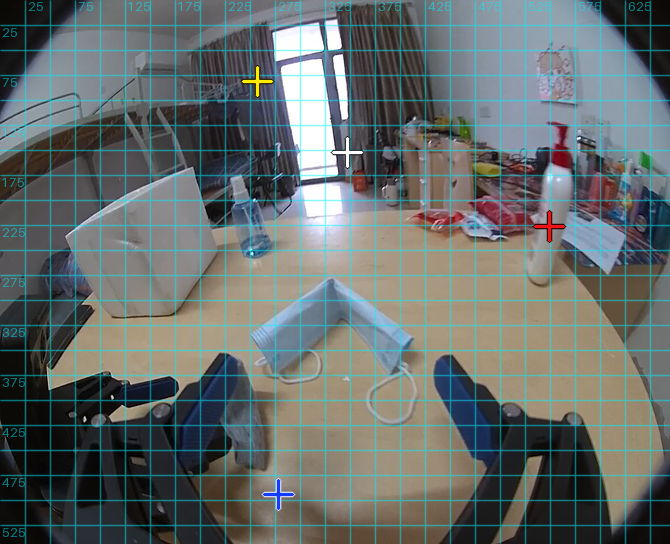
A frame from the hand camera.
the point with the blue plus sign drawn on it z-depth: 12.2 cm
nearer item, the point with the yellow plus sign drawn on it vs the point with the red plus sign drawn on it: the point with the red plus sign drawn on it
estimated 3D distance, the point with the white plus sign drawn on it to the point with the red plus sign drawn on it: 352.7 cm
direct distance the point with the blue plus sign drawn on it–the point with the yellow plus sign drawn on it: 391.6 cm
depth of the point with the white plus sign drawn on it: 325.3 cm
